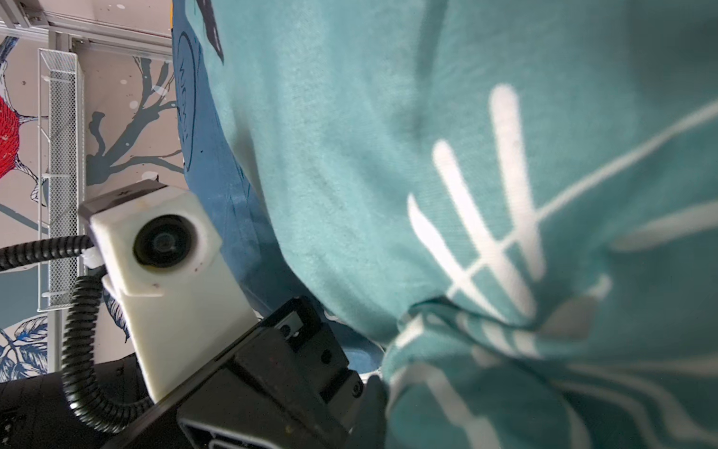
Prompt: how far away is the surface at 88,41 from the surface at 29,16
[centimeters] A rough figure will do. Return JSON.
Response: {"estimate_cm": 9}

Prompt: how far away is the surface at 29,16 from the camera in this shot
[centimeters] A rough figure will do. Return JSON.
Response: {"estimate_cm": 69}

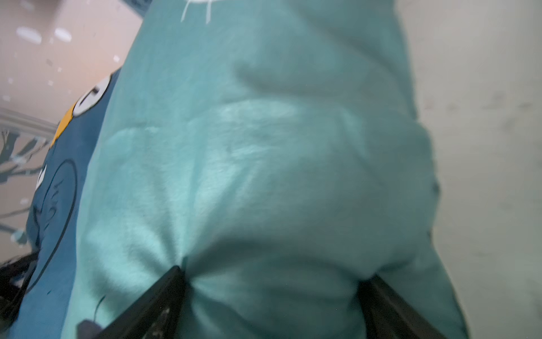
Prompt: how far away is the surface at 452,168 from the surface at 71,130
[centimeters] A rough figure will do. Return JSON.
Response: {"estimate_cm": 55}

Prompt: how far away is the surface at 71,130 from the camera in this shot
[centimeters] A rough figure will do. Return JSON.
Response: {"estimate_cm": 35}

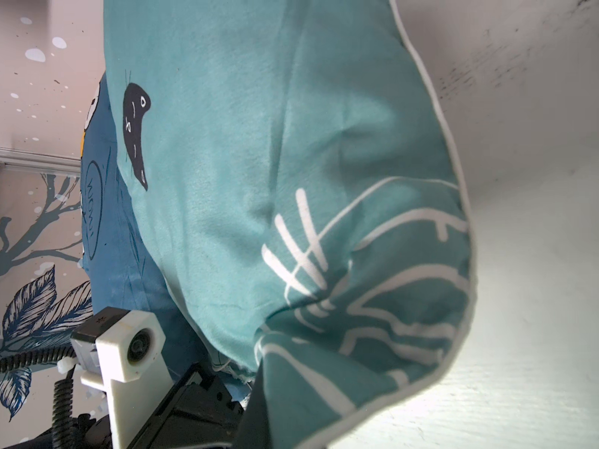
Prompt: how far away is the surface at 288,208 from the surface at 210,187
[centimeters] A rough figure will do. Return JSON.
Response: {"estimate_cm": 5}

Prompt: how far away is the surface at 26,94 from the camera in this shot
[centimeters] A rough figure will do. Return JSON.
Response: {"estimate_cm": 53}

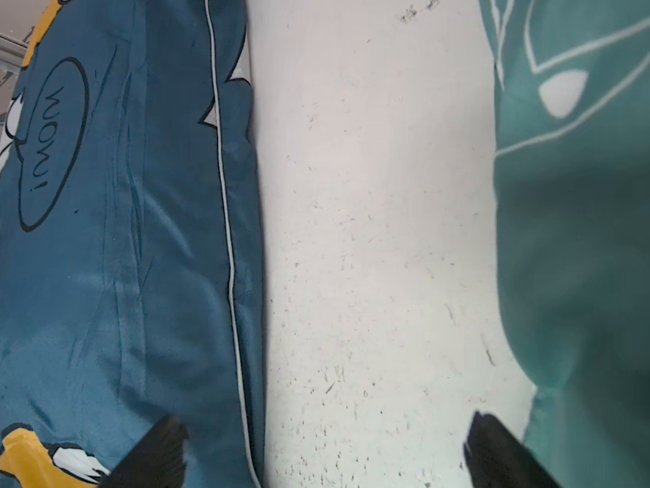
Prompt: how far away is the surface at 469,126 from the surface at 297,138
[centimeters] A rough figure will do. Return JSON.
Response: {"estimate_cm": 16}

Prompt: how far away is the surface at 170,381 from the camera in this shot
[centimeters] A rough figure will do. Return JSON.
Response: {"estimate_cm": 30}

